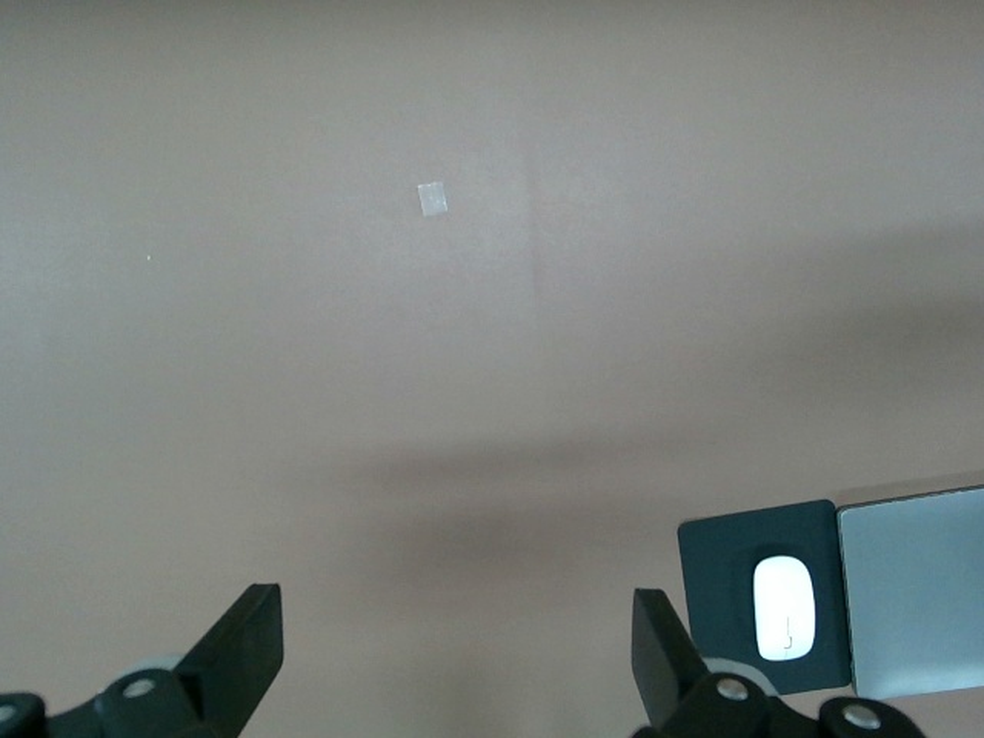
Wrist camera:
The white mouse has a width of 5.9 centimeters.
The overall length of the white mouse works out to 11.2 centimeters.
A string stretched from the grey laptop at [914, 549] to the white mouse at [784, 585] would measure 13.7 centimeters.
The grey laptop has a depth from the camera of 60.2 centimeters.
